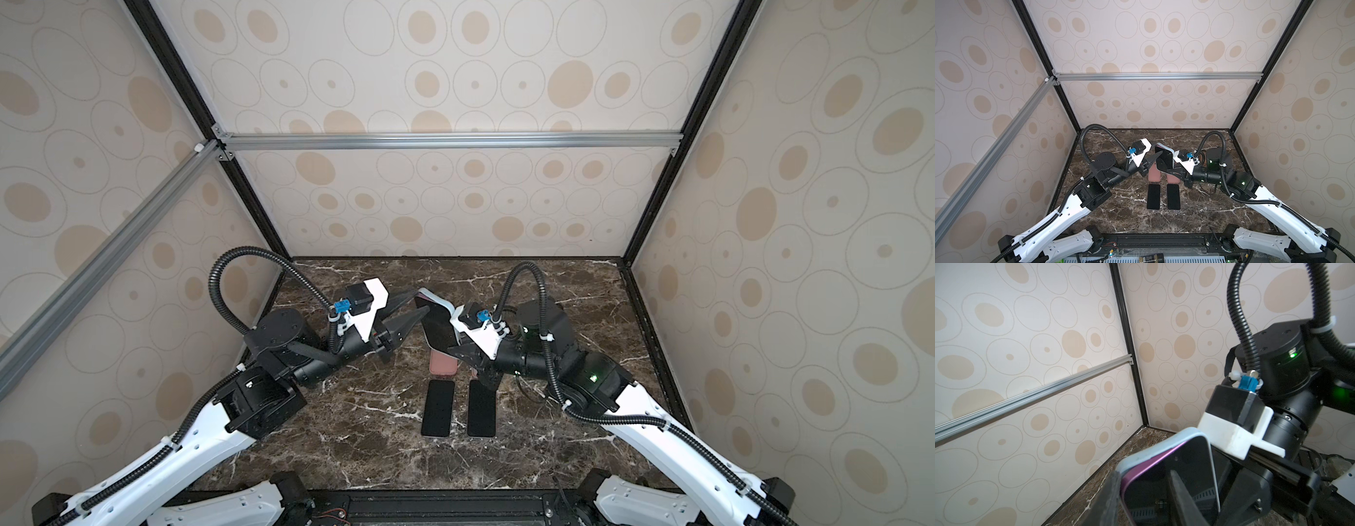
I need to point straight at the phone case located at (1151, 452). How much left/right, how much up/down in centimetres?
right: 0.6 cm, up: 1.5 cm
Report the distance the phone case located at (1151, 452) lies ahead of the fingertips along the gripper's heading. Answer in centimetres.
0.7 cm
